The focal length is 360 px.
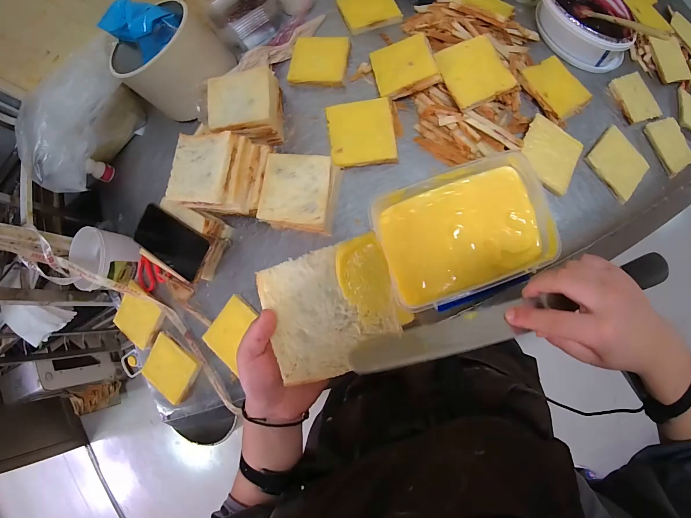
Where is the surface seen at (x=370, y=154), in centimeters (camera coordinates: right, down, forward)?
(4.0, -16.6, 55.0)

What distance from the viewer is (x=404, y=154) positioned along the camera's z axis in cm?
58.2

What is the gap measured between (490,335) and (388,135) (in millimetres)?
392

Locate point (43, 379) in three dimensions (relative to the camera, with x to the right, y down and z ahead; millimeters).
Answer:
(-1152, 461, 947)

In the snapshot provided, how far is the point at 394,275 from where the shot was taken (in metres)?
0.516

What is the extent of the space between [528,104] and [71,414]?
235.5 cm

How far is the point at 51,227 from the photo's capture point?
60.3 centimetres

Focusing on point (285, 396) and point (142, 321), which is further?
point (142, 321)

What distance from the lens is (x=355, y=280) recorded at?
0.286 m

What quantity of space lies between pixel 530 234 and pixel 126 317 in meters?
0.737

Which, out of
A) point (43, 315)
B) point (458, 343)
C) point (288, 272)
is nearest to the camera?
point (458, 343)

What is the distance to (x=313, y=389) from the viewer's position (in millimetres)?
316

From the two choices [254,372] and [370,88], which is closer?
[254,372]

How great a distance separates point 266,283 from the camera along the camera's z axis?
300mm

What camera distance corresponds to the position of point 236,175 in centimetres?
50.2

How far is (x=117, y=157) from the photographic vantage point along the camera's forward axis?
684mm

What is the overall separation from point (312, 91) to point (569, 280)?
0.572 meters

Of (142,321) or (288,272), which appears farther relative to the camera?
(142,321)

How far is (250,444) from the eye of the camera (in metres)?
0.317

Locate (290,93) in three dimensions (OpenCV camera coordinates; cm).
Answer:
(-10.1, -31.8, 62.8)

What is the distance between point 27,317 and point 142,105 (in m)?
0.546

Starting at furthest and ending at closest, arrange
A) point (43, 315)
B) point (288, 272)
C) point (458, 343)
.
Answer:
point (43, 315) > point (288, 272) > point (458, 343)

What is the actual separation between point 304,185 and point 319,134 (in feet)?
0.477
